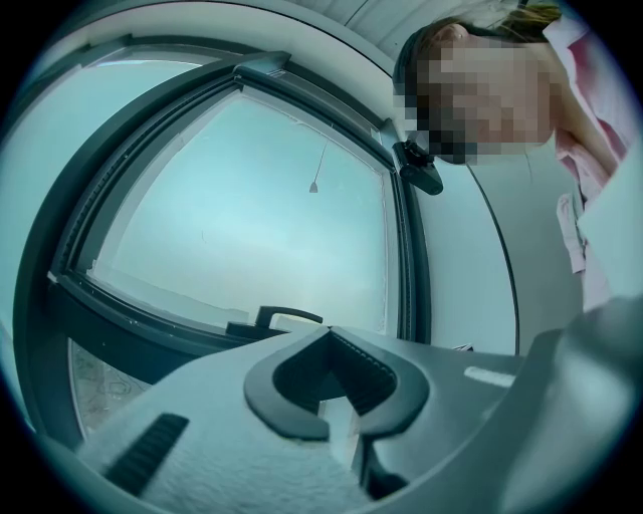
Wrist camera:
How far apart, point to point, are the spot at pixel (386, 331) and the spot at pixel (378, 174) in millimetres? Roughly is fine. Digits only. -> 695
Let me know whether the spot at pixel (317, 272) is farther from the camera than 200 mm. -> yes
quick check: the spot at pixel (250, 147) or the spot at pixel (378, 174) closer to cam? -> spot at pixel (250, 147)
